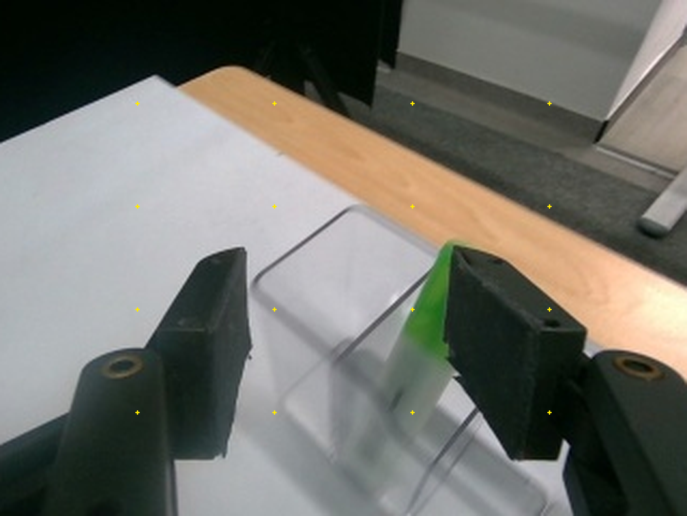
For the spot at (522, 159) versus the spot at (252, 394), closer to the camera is the spot at (252, 394).
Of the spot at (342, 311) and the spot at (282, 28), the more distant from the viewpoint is the spot at (282, 28).
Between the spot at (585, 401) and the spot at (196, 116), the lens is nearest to the spot at (585, 401).
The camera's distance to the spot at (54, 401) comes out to 239 millimeters.
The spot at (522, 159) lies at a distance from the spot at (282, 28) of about 822 millimeters.
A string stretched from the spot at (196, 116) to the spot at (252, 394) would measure 286 millimeters.
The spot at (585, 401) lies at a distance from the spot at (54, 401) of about 261 millimeters.
